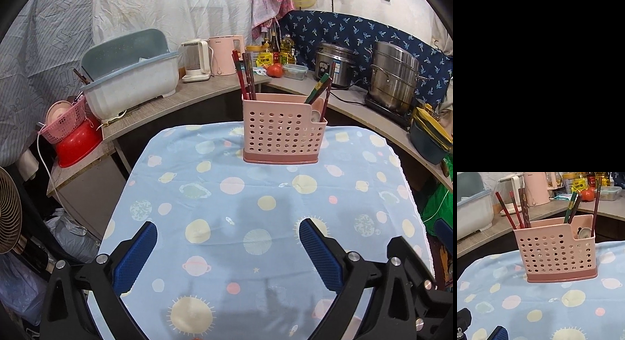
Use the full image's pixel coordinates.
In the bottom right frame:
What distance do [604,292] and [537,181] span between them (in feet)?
2.64

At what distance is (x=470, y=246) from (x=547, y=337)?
527 mm

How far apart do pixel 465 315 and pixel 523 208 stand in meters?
0.34

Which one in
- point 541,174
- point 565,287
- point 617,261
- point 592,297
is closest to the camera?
point 592,297

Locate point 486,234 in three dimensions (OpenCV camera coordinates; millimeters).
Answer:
(-247, -102, 755)

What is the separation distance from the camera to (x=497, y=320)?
36.8 centimetres

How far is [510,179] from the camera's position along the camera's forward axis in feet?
2.93

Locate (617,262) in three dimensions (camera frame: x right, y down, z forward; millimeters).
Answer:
(204, 15, 431)

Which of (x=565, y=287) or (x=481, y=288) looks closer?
(x=565, y=287)

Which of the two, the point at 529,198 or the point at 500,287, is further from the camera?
the point at 529,198

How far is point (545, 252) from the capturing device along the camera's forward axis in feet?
1.33

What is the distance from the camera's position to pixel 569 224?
14.18 inches

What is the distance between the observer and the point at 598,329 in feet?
0.92

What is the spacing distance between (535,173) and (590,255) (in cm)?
73.8

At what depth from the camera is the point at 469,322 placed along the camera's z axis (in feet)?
0.52

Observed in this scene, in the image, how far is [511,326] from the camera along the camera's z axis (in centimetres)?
34.4

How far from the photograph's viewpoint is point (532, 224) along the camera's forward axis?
0.44 m

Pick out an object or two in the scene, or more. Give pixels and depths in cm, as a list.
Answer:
- spoon [584, 233]: 41.4 cm
- holder [557, 251]: 39.6 cm
